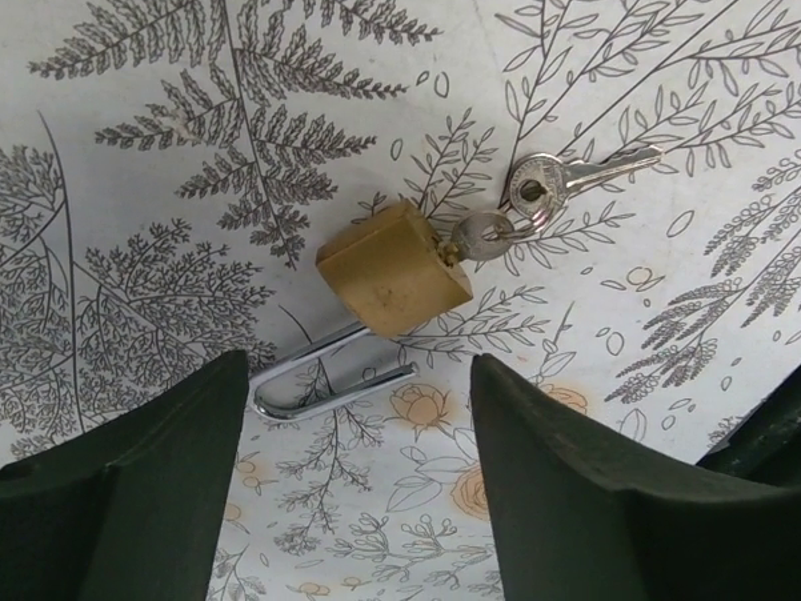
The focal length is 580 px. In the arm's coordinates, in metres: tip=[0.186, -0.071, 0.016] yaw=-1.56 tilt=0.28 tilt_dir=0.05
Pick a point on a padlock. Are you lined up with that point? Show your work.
Padlock: pixel (391, 271)
Where the gripper would land: (360, 333)
Offset right in the image ≈ 0.007 m
Offset up in the image ≈ 0.028 m
Image right, in the arm's axes = (cos(yaw), sin(yaw)) = (cos(-1.56), sin(-1.56)) = (0.011, -1.000)
Image up, in the arm's axes = (-sin(yaw), cos(yaw)) = (1.000, 0.011)
Move = offset right × image right + offset up × image up = 0.007 × (0.011, -1.000) + 0.028 × (1.000, 0.011) = (0.028, -0.007) m
New position = tip + move = (0.186, -0.071) + (0.028, -0.007) = (0.214, -0.078) m
Length of the move = √(0.028² + (-0.007)²) = 0.029 m
Lined up (within 0.02 m)? 0.029 ≥ 0.02, so no
